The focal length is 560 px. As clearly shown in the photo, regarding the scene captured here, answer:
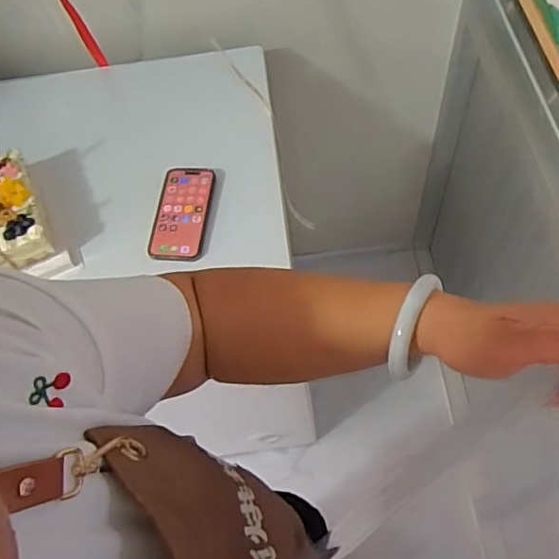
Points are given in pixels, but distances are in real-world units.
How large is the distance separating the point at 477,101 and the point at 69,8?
2.532 feet

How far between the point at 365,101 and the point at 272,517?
98.5 centimetres

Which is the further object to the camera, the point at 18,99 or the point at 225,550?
the point at 18,99

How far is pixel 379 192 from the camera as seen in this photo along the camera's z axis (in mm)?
1358

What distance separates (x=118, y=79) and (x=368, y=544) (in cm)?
111.2

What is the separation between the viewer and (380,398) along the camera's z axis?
4.646ft

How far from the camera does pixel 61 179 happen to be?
2.969 ft

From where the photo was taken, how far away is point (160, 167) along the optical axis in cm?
89.2

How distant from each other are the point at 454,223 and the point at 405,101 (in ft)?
0.927

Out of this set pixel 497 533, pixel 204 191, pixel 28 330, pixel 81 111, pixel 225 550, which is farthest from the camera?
pixel 497 533

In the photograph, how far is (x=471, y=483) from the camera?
1.273m

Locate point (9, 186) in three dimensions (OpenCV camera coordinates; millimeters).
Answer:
(-381, -132, 803)

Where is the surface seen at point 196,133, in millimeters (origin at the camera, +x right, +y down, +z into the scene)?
(-133, -235, 902)

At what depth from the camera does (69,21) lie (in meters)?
0.946

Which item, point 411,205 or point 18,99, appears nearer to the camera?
point 18,99

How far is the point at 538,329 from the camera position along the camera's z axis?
31.4 centimetres

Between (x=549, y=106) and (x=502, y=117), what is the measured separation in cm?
14.1

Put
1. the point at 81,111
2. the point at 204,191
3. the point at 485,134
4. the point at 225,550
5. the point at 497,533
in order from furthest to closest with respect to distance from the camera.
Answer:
the point at 497,533 > the point at 485,134 > the point at 81,111 > the point at 204,191 > the point at 225,550

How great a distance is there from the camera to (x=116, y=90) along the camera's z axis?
39.21 inches

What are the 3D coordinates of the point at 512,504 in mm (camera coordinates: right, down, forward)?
(506, 488, 1236)

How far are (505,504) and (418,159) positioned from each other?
790 millimetres

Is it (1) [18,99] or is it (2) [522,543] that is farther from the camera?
(2) [522,543]

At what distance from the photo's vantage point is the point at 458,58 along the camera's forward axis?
42.58 inches
